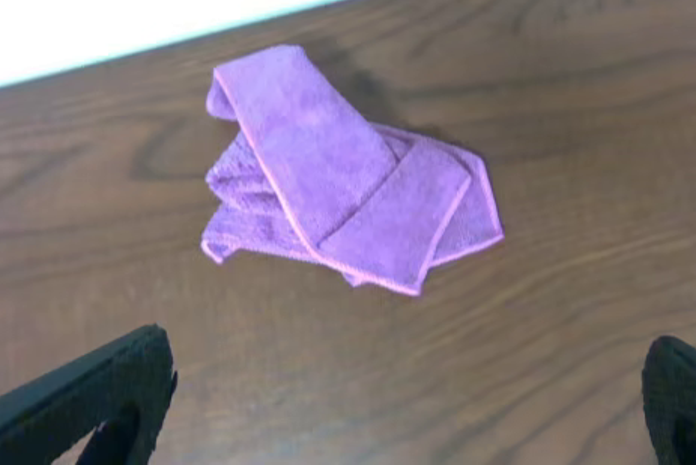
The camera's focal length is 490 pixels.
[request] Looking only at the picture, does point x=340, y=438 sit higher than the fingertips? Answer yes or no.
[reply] no
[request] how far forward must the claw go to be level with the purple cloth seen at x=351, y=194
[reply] ~0.187 m
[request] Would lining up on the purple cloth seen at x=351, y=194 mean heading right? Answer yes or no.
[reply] no
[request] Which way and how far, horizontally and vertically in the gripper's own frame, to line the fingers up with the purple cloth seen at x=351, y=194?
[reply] left: 0.032 m; down: 0.049 m
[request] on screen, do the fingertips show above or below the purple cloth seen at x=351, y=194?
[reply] below
